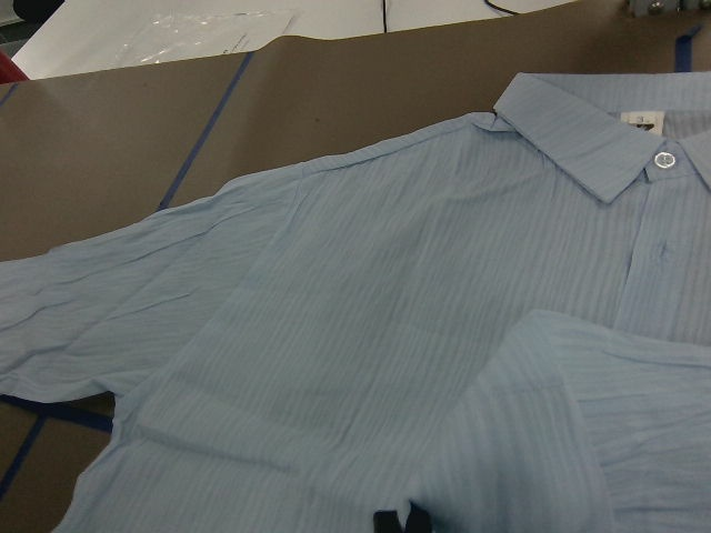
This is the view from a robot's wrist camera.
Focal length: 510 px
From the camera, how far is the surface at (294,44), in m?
Its depth is about 0.526m.
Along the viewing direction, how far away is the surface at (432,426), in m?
Looks like 0.269m.
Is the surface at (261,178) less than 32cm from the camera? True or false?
false
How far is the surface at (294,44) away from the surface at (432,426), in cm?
I'd say 41.6cm.
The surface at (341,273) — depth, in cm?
34.8cm.
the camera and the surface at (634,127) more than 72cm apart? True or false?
false
